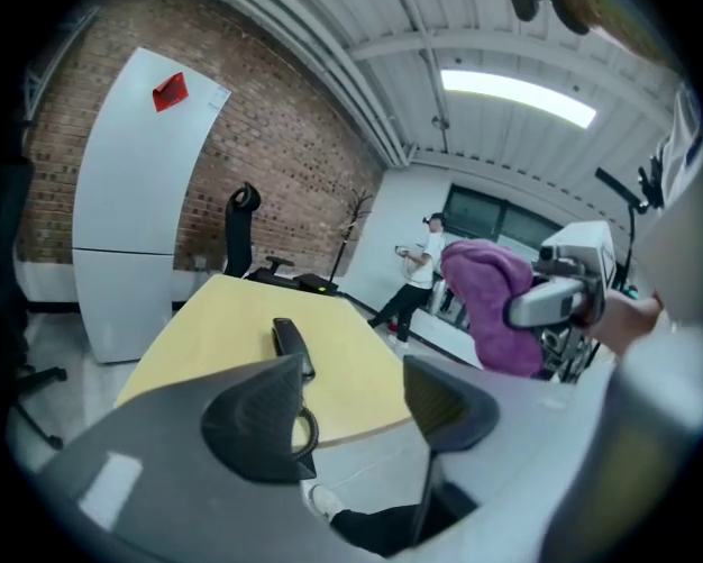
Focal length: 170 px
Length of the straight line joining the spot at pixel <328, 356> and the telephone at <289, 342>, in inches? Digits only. 5.0
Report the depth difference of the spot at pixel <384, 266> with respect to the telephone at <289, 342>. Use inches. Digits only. 94.5
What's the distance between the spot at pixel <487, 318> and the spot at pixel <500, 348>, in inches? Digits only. 1.2
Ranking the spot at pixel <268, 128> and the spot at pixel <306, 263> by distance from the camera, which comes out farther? spot at pixel <306, 263>
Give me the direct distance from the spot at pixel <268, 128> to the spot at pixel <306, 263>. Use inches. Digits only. 59.8
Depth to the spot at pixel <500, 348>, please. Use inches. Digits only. 4.5
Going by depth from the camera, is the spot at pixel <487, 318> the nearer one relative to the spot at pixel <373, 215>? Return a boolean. True
